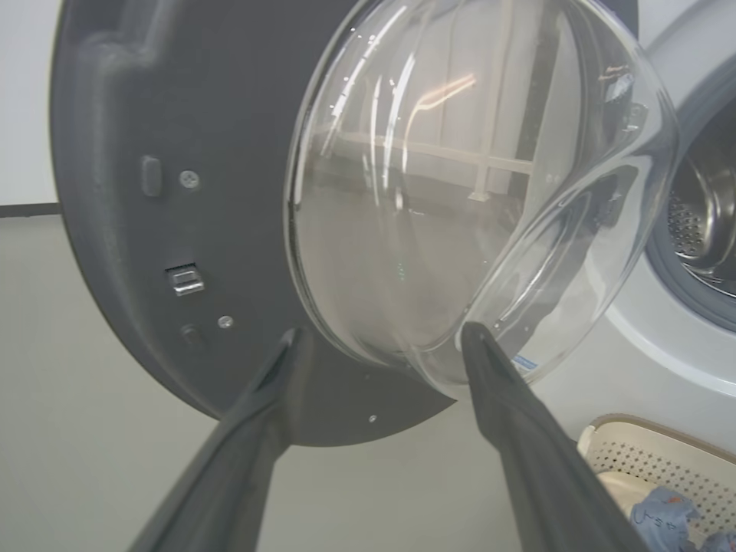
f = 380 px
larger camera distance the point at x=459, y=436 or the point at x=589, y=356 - the point at x=459, y=436
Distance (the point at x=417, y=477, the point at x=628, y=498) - 278 millimetres
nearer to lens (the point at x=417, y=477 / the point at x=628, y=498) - the point at x=628, y=498
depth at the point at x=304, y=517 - 525 millimetres
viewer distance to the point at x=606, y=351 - 491 millimetres
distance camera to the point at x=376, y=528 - 511 millimetres
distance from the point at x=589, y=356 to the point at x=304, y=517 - 449 millimetres
